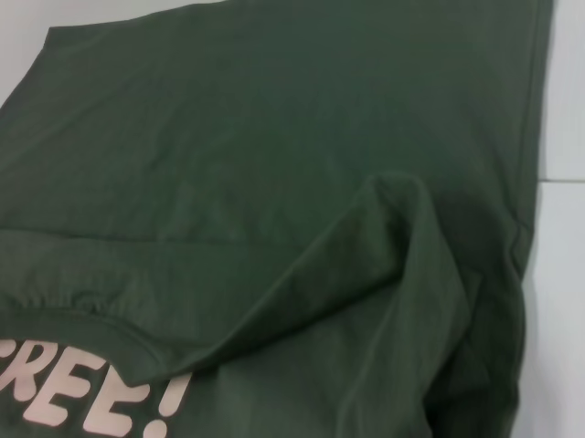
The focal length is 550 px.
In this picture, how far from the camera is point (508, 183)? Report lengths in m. About 0.322 metres
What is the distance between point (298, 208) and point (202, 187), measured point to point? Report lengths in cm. About 8.6 centimetres
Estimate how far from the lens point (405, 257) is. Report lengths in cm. About 30.1 centimetres
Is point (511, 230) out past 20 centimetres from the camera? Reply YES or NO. YES
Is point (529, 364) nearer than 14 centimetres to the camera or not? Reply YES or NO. NO
